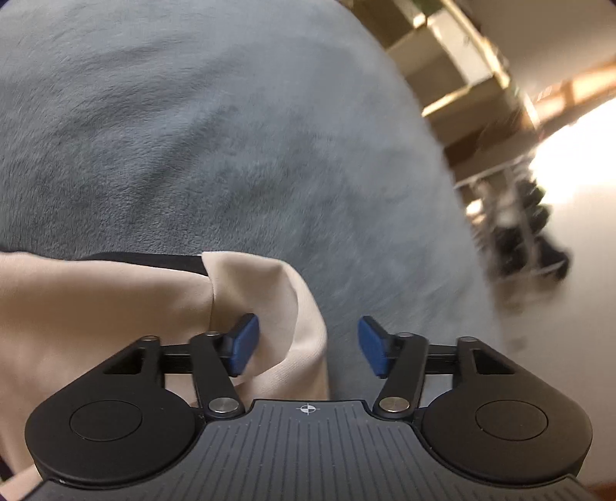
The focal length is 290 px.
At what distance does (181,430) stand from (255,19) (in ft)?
1.17

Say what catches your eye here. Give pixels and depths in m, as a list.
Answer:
- blurred shelf rack (527, 231): 0.920 m
- cream garment (115, 308): 0.106 m

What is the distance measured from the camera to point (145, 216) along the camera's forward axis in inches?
5.81

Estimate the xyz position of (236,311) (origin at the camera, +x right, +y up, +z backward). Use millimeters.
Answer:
(-38, -30, -147)

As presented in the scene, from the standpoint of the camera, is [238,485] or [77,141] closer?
[238,485]

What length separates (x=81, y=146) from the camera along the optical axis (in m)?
0.13

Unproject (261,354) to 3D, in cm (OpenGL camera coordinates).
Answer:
(-2.6, -5.5, -15.1)

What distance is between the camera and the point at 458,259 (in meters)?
0.38

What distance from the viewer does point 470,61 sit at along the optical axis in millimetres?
639

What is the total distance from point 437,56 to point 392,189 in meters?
0.90

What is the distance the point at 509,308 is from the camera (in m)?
1.21

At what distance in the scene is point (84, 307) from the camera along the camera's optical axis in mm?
99

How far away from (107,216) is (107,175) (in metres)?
0.03

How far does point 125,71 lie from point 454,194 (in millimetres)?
479

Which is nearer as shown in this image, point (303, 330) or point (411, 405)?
point (411, 405)

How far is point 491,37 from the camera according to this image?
804 millimetres

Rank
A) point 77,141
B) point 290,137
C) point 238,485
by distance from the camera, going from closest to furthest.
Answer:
point 238,485, point 77,141, point 290,137

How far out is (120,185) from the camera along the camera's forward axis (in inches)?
5.52
